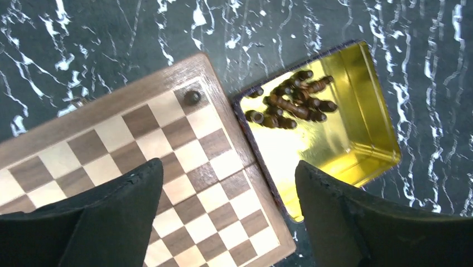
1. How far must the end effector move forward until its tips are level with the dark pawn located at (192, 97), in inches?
Roughly 4.9 inches
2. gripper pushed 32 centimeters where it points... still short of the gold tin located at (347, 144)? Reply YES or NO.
NO
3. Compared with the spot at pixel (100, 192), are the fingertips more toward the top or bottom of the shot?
Top
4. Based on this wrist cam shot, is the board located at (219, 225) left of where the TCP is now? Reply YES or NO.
YES
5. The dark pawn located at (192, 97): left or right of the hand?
Left
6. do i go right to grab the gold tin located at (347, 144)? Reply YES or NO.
YES
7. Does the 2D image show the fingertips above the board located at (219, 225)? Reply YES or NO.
YES
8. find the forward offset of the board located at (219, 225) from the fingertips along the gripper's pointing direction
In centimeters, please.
Roughly 2.3 centimeters
